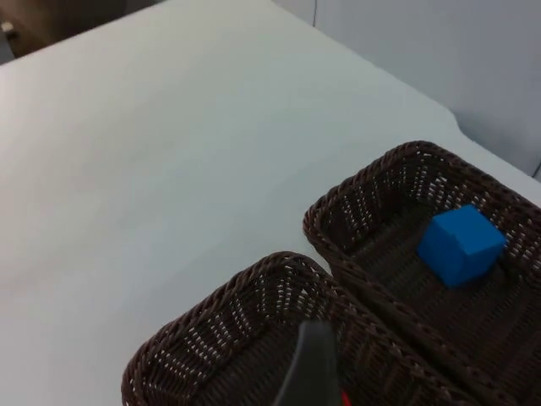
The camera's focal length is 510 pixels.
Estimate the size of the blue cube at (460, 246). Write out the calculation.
Real size ≈ 7.6 cm
Edge pixels: (432, 218), (486, 272)
Apparent size = √((486 − 432)² + (272 − 218)²) = 76 px
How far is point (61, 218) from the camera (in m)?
0.56
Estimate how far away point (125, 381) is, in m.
0.39
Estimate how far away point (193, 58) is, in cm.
76.3
